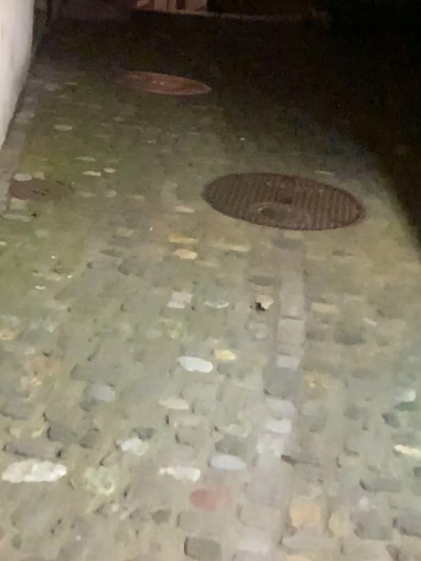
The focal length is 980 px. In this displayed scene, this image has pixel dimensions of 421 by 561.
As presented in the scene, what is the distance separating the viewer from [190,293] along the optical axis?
126 inches

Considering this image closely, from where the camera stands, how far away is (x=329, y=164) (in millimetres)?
4776

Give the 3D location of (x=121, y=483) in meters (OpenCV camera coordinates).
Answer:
(-0.20, 0.45, 2.19)

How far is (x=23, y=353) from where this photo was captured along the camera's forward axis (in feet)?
8.75

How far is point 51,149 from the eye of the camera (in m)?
4.45

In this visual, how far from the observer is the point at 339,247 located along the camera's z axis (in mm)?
3762

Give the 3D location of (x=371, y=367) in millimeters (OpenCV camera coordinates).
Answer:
(464, 252, 2859)

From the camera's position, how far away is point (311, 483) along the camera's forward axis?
7.45 ft

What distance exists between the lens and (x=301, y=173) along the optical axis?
458 centimetres

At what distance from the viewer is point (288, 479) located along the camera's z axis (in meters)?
2.28

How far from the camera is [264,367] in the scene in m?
2.78

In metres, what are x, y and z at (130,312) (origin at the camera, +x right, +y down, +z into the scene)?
(-0.25, 0.10, 3.01)
